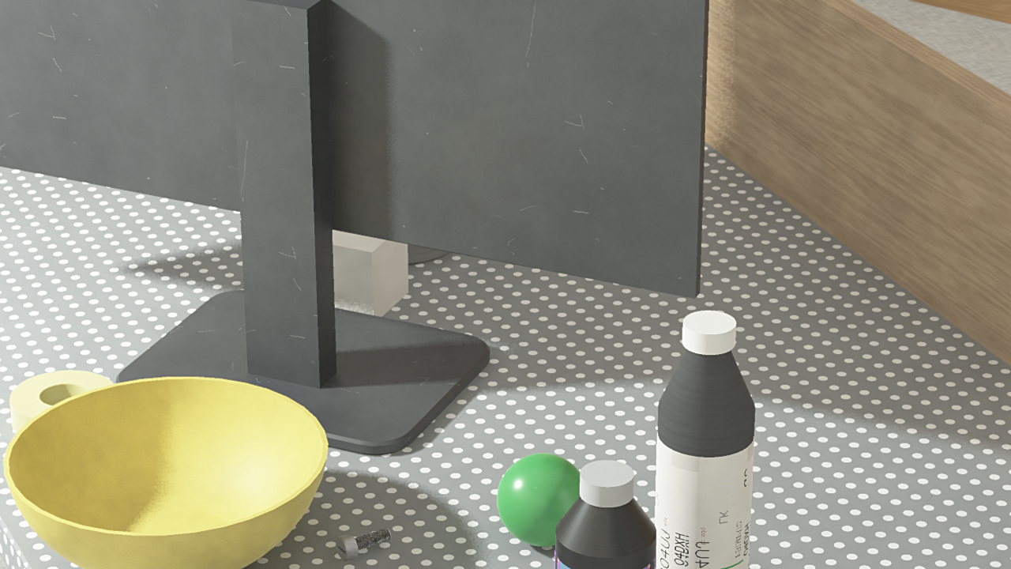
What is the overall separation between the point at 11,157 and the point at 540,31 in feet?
1.405

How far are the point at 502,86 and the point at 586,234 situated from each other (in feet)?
0.355

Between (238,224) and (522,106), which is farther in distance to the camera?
(238,224)

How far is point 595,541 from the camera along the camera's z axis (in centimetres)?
153.8

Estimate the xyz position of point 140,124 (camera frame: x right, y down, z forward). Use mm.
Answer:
(-245, -108, 1878)

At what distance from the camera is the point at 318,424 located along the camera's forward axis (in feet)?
5.607

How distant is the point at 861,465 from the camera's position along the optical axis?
1798mm

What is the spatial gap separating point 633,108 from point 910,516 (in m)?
0.308

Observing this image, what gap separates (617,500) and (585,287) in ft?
1.679

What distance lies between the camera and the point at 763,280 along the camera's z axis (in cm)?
204.5

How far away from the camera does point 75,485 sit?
1730 mm

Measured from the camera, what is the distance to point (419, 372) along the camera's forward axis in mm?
1893

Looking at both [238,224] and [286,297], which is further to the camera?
[238,224]

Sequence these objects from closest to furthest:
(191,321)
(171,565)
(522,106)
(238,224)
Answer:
1. (171,565)
2. (522,106)
3. (191,321)
4. (238,224)

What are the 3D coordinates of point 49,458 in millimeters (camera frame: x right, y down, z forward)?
(-282, 108, 1723)

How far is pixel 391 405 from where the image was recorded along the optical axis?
1.852m

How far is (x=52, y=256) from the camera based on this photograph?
2083 mm
